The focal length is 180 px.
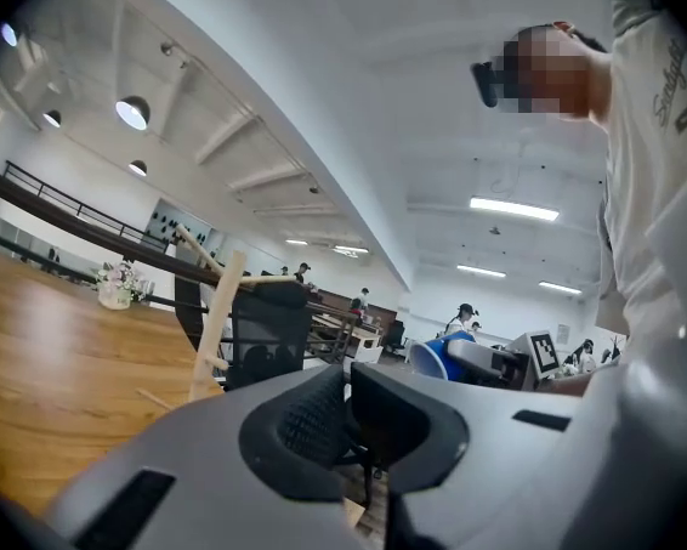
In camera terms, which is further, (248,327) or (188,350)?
(248,327)

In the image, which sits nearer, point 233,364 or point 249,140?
point 233,364

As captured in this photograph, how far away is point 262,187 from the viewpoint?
508.3 centimetres

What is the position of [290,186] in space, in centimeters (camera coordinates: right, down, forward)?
(-147.3, -246.8, 466.0)

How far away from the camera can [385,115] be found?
81.30 inches

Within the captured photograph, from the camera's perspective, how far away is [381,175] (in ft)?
8.034

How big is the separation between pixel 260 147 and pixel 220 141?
1251 millimetres

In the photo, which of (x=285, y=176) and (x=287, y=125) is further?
(x=285, y=176)

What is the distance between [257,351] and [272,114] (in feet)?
5.220

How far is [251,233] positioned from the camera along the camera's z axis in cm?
669.0

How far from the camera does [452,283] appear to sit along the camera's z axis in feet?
17.541

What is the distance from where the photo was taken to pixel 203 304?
4691mm

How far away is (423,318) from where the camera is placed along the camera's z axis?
18.204 ft

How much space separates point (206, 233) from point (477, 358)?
9.176 meters

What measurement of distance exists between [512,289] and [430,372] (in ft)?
21.129

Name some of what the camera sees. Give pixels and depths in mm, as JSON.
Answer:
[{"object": "mug tree", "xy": [216, 322], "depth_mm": 171}, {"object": "blue cup", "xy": [437, 356], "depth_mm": 184}]

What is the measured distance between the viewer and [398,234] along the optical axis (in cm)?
356.0

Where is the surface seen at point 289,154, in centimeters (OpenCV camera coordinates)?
(-117.9, -261.6, 344.3)
